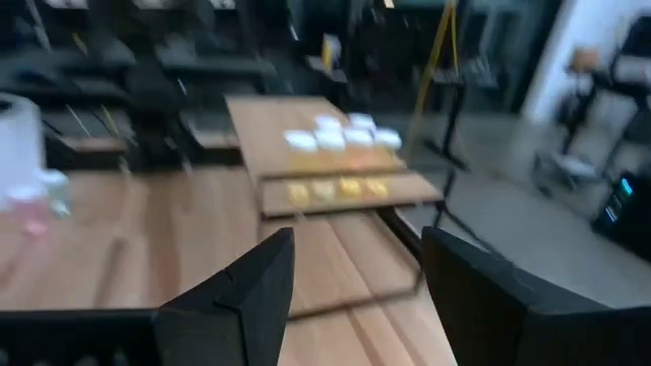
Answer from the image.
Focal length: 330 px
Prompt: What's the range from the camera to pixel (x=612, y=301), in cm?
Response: Around 169 centimeters

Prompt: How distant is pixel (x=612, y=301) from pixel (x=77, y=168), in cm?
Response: Around 229 centimeters

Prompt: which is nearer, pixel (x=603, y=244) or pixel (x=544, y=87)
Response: Pixel (x=603, y=244)

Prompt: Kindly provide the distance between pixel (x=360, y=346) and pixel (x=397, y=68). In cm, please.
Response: Around 226 centimeters

